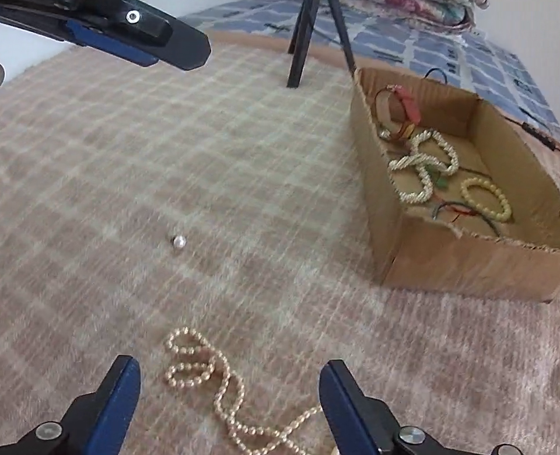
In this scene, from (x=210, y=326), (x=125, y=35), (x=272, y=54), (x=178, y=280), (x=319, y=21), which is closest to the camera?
(x=125, y=35)

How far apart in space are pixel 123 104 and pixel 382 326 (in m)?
0.374

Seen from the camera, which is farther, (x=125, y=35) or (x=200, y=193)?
(x=200, y=193)

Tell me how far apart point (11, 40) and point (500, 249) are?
75.2 cm

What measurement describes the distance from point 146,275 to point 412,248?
0.552ft

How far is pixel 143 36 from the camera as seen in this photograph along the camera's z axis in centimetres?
12.0

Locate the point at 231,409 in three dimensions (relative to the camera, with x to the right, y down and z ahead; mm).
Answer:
(-23, 93, 167)

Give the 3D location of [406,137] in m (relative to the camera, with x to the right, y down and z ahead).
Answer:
(0.130, -0.092, 0.342)

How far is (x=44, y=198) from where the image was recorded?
0.269m

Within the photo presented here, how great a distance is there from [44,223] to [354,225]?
0.249 metres

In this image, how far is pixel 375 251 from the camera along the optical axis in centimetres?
24.4

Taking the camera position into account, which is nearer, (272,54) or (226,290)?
(226,290)

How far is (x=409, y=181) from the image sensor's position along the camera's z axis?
0.313 m

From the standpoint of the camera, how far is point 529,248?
0.597ft

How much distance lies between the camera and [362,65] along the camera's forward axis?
54.0 centimetres

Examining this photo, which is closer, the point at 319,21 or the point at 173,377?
the point at 173,377

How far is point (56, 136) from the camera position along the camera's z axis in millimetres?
339

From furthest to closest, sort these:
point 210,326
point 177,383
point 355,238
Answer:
point 355,238 > point 210,326 > point 177,383

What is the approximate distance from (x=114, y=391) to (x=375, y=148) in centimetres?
22.9

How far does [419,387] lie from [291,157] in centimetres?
22.2

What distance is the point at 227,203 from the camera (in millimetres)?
275

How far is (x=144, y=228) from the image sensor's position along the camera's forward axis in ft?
0.826

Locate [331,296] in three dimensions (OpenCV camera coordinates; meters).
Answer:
(0.033, 0.043, 0.225)
